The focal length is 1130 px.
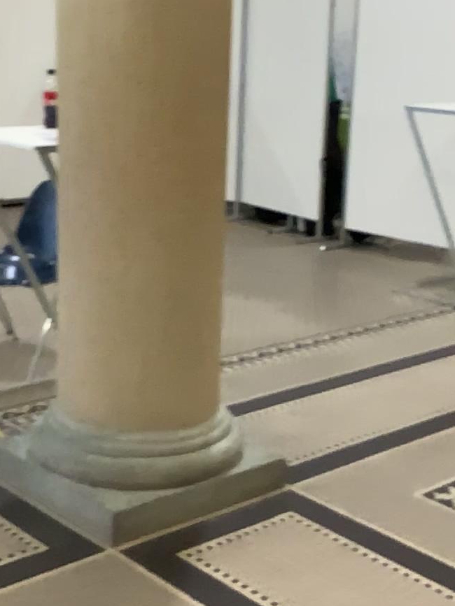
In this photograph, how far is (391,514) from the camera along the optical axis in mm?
3657

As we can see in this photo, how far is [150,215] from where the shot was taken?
3391 millimetres

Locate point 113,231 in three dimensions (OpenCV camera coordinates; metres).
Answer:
(-0.34, -0.22, 3.39)

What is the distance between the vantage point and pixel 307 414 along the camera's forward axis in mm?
4450

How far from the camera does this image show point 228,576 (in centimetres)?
322

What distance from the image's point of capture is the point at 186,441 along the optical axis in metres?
3.63

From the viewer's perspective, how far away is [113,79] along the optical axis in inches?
129

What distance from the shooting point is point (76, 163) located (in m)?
3.37

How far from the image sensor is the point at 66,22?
3259mm

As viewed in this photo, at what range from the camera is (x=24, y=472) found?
3.63 m
